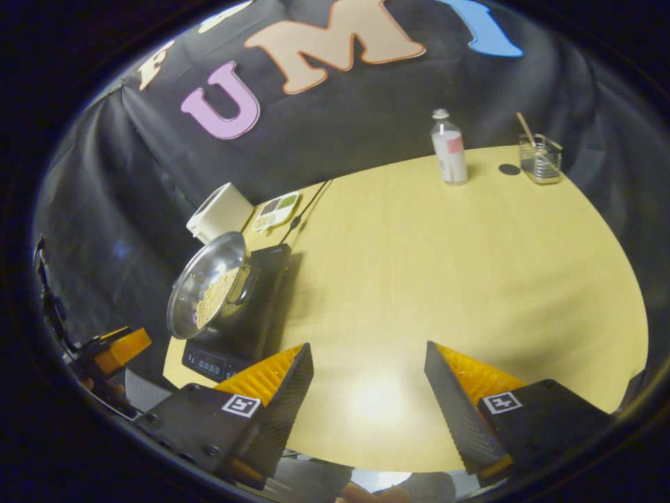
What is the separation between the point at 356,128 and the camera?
52.9 centimetres

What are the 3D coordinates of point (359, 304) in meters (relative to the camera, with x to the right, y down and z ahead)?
(0.039, 0.098, 0.352)

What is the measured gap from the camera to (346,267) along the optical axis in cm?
42.2

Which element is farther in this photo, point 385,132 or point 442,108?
point 385,132

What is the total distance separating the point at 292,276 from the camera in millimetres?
479

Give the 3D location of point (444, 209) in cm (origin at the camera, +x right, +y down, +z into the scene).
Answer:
(21.6, -9.7, 40.2)

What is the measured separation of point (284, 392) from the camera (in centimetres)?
8.3

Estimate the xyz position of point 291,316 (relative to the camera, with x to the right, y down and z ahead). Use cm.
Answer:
(-8.5, 13.8, 40.3)

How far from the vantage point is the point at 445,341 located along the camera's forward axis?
0.247 meters

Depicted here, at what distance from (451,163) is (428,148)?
0.652 ft

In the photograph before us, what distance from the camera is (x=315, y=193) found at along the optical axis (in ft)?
2.265

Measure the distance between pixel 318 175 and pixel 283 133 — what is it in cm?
20.0

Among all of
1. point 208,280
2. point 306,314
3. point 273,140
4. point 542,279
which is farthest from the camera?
point 273,140

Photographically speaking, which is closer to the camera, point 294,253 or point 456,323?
point 456,323

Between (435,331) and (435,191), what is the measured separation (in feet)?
1.147

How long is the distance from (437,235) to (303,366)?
34.2cm

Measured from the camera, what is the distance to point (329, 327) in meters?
0.348

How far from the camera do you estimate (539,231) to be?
0.863 ft

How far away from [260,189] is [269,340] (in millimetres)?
604

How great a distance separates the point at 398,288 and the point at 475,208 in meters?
0.239

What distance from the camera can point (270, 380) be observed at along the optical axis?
3.67 inches

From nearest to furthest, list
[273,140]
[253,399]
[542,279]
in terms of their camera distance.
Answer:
[253,399] < [542,279] < [273,140]

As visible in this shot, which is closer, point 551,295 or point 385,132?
point 551,295
